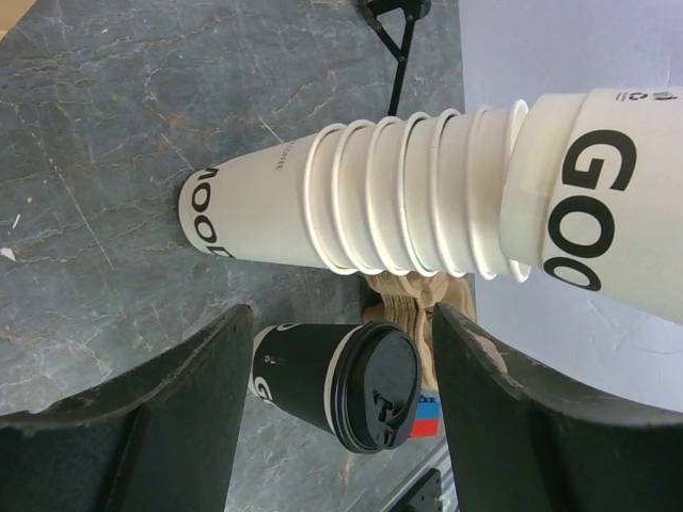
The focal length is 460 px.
Which is closer to where the photo was taken from, point (286, 154) or point (202, 381)? point (202, 381)
Q: distance between point (286, 200) and point (286, 154)? [cm] about 2.8 cm
I'm checking: point (528, 341) further than 30 cm from the camera? (Y/N) Y
What's the distance to point (286, 200) from the camera position? [cm] about 23.0 cm
Checking: how far is point (304, 184) from my camera right now? [cm] about 21.9 cm
